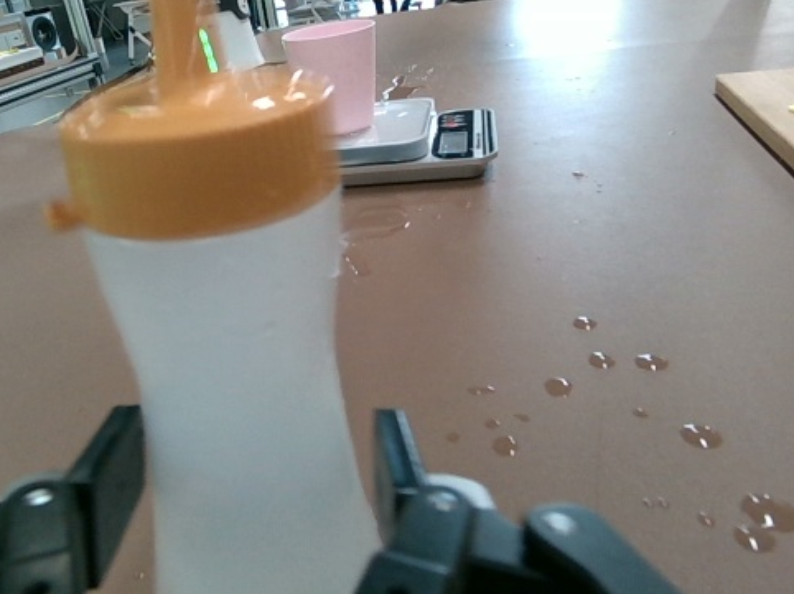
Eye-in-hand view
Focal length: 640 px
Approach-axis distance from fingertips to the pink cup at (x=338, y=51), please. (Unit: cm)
Roughly 35.2cm
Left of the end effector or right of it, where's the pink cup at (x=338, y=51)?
Right
